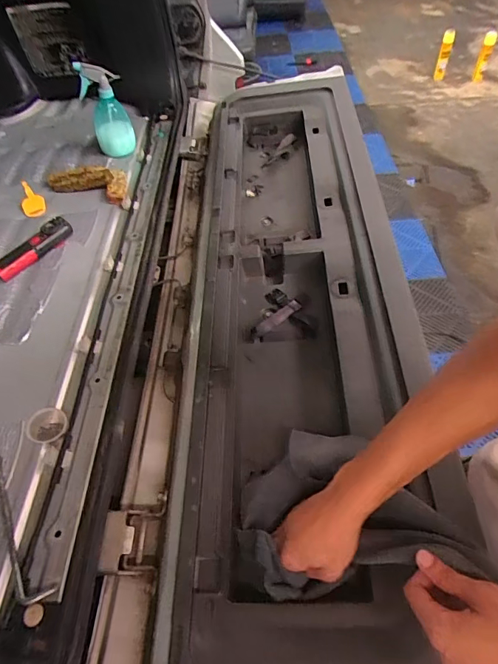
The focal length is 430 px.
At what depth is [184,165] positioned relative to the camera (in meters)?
1.046

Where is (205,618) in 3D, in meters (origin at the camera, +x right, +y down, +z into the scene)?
(-0.046, 0.303, 0.454)

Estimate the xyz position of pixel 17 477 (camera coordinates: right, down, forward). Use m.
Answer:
(-0.303, 0.190, 0.560)

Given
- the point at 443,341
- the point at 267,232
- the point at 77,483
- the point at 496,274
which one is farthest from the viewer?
the point at 496,274

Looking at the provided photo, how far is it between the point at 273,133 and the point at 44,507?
961 mm

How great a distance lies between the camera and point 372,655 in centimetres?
41.5

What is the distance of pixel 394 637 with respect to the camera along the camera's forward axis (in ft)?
1.385

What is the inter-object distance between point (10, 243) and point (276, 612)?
803mm

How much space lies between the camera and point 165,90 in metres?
1.098

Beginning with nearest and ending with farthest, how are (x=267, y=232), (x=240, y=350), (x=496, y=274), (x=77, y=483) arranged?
(x=77, y=483), (x=240, y=350), (x=267, y=232), (x=496, y=274)

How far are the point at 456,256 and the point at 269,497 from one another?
5.864 ft

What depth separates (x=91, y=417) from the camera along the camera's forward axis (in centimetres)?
60.9

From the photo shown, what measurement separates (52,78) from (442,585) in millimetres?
1380

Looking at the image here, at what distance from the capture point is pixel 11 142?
1.082 meters

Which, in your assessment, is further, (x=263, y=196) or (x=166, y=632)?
(x=263, y=196)

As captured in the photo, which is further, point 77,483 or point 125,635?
point 77,483

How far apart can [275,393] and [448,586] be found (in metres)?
0.342

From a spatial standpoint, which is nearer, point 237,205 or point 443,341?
point 237,205

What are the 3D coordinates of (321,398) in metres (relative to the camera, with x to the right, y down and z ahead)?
(0.108, 0.099, 0.642)

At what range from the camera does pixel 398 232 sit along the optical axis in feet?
6.698

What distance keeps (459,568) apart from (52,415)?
513mm

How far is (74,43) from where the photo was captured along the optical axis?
1.056 m

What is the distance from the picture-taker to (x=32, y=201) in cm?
90.6
